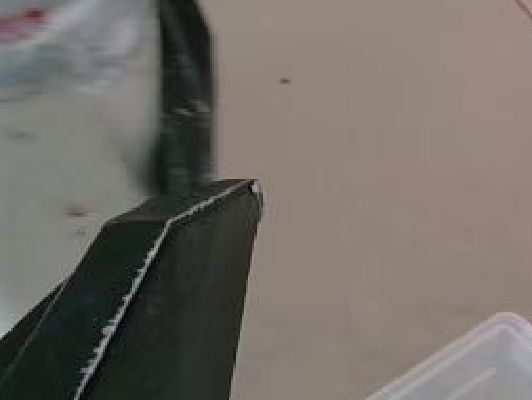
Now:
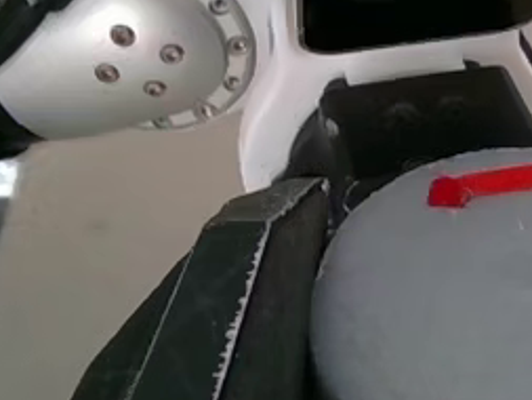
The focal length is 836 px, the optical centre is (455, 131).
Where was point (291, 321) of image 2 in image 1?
on the gripper
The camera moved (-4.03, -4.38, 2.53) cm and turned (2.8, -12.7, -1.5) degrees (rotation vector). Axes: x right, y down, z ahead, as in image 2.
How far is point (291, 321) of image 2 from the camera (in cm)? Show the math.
In image 1: it moves with the camera, so can't triangulate
Estimated depth ≈ 8.1 cm
